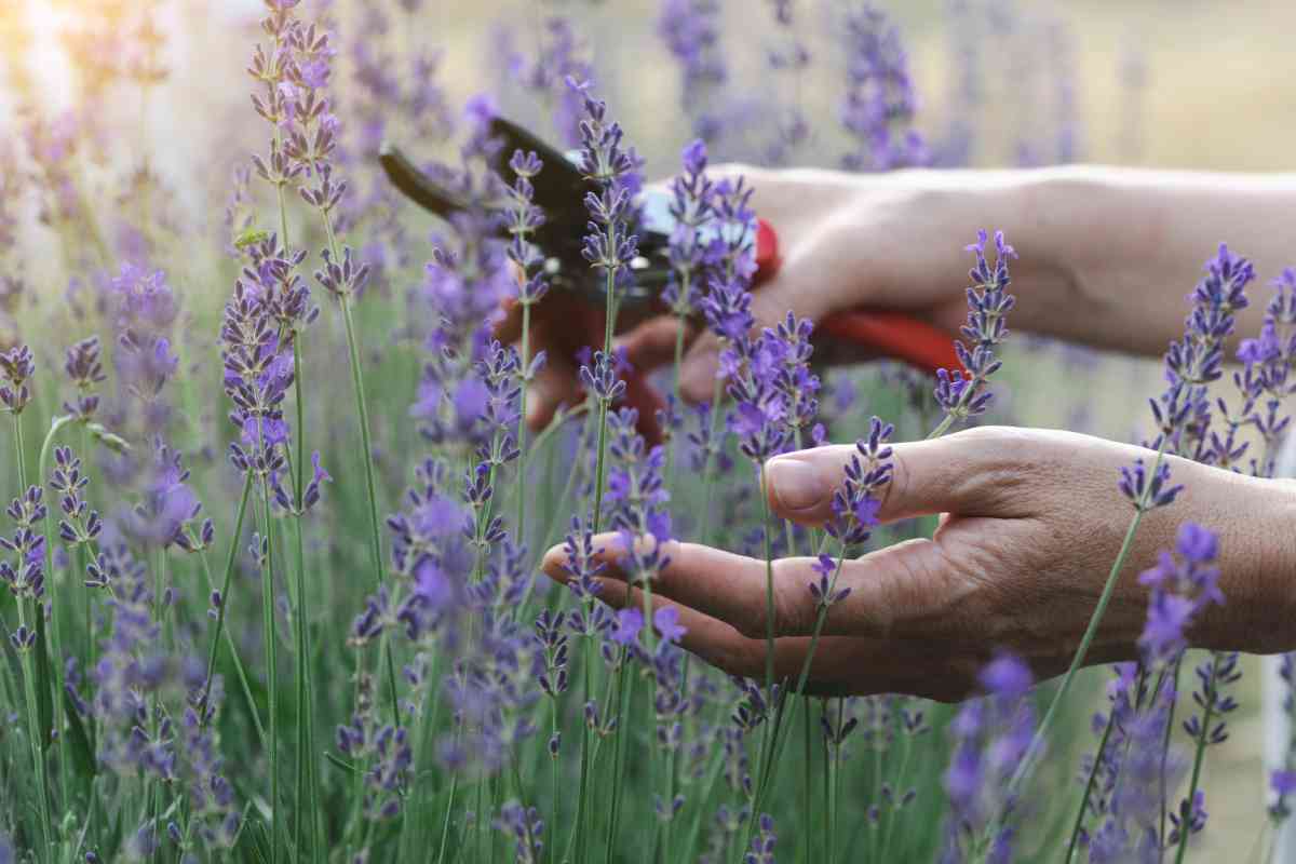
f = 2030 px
Whats the length of the pruning shears
=> 21.2 cm.
which one closer to camera, the slender stem at (368,482) or the pruning shears?
=> The slender stem.
Not the length, the width: how wide is the slender stem at (368,482)?
=> 0.2 cm.
Give me the direct distance from the pruning shears at (648,268) to the slender stem at (368,482).
=> 20.7 cm.
